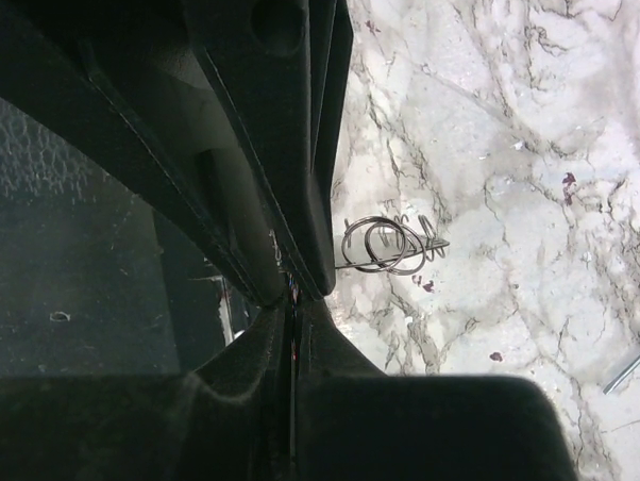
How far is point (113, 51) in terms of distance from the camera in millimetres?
67

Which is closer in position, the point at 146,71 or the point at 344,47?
the point at 146,71

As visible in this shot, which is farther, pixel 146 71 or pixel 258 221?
pixel 258 221

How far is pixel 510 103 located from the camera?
0.326m

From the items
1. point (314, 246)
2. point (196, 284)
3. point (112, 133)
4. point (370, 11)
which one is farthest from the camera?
point (196, 284)

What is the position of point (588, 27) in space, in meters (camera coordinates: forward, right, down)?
(0.310, 0.201, -0.159)

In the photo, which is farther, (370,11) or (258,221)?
(370,11)

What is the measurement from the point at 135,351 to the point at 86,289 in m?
0.083

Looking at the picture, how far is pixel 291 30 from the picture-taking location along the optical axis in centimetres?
6.3

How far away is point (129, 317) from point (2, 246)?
0.174 meters

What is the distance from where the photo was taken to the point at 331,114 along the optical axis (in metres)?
0.119

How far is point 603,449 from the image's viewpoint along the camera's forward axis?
328mm

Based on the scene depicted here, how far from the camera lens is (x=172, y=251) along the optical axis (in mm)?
404

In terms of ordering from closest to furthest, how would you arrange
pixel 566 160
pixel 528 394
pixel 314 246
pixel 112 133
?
pixel 528 394 → pixel 112 133 → pixel 314 246 → pixel 566 160

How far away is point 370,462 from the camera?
2.9 cm

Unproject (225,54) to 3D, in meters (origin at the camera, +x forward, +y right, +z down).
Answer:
(0.065, -0.015, -0.029)

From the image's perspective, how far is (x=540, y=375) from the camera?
335mm

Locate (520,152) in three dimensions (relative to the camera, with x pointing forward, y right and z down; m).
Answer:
(0.327, 0.158, -0.069)

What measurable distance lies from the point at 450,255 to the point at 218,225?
28.1 cm

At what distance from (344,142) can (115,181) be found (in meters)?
0.234

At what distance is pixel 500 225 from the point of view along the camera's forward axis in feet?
1.097

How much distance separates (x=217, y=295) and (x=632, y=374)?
1.155 ft

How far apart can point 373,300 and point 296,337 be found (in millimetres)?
271
